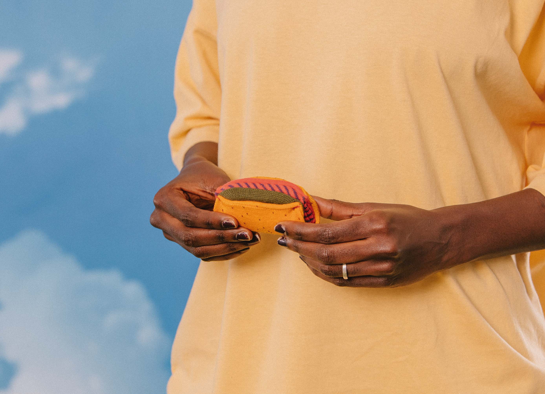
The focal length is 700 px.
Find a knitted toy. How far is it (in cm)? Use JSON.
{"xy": [265, 202], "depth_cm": 60.1}
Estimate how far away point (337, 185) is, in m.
0.67
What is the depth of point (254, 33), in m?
0.70
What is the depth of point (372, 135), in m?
0.66
